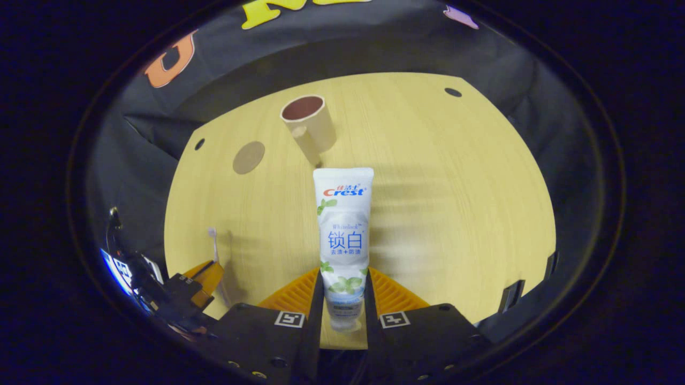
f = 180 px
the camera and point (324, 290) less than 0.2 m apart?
yep
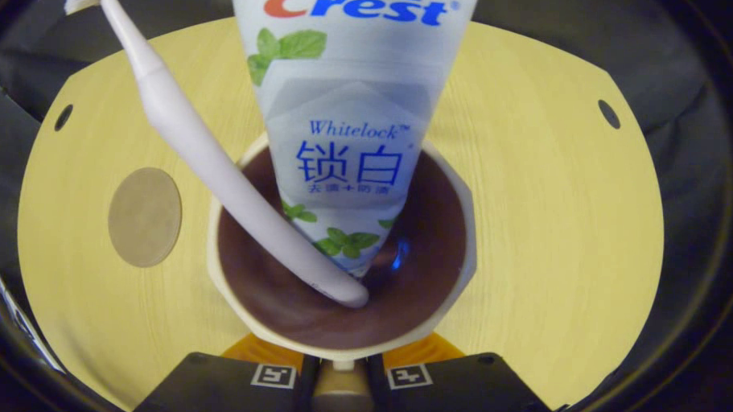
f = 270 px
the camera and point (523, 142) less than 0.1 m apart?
nope
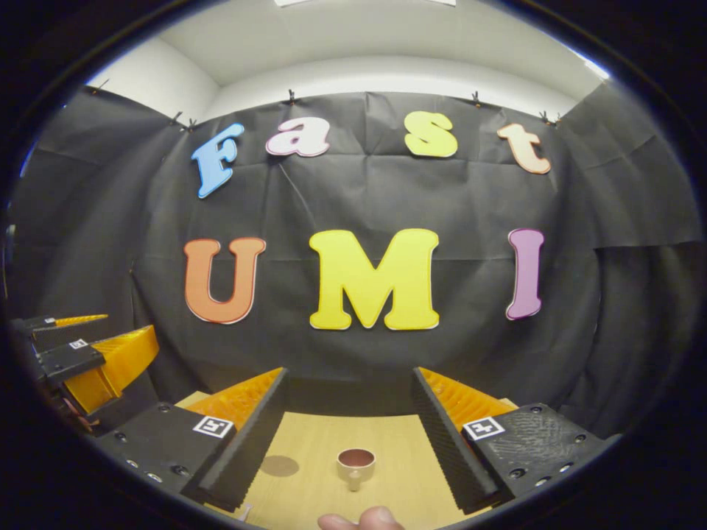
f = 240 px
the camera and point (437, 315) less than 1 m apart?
yep
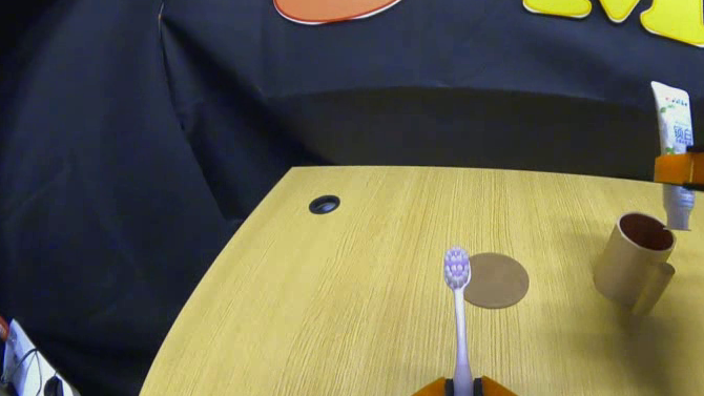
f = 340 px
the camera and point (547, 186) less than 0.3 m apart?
nope
